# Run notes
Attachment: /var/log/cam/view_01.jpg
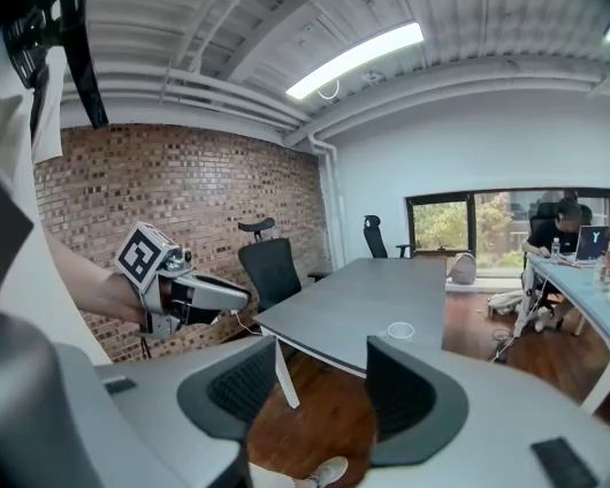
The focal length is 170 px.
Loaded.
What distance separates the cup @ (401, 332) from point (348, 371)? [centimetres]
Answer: roughly 21 cm
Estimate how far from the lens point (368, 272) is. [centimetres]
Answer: roughly 118 cm
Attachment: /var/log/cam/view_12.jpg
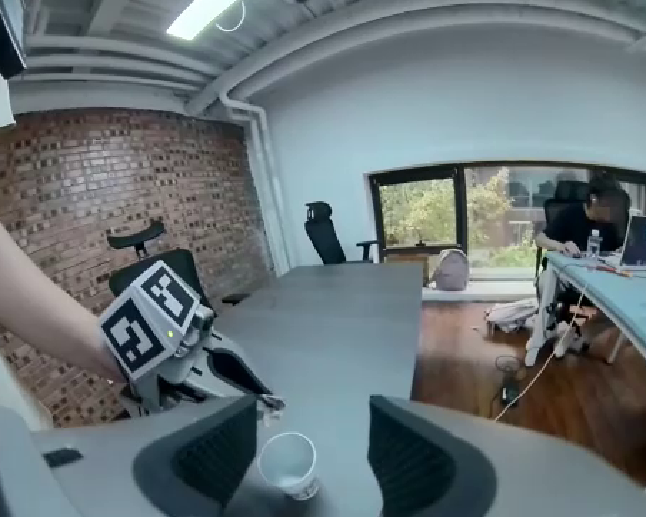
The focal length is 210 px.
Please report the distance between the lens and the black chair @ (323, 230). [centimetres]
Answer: roughly 181 cm
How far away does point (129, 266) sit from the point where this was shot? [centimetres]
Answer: roughly 89 cm
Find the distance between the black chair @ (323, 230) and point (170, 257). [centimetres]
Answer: roughly 115 cm
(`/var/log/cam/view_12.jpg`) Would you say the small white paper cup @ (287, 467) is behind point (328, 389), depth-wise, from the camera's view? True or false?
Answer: false
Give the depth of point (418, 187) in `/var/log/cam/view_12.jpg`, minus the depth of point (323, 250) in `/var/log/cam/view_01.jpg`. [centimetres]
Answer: -89 cm
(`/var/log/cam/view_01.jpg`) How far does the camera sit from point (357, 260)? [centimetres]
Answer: roughly 153 cm
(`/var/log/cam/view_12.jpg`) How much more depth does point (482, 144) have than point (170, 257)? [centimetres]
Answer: roughly 51 cm
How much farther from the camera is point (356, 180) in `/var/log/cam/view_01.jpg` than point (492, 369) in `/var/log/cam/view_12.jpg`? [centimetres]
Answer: 147 cm
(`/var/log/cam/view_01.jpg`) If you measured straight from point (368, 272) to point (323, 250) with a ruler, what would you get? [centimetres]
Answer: roughly 179 cm
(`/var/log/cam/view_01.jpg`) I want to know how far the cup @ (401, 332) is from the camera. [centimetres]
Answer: roughly 43 cm
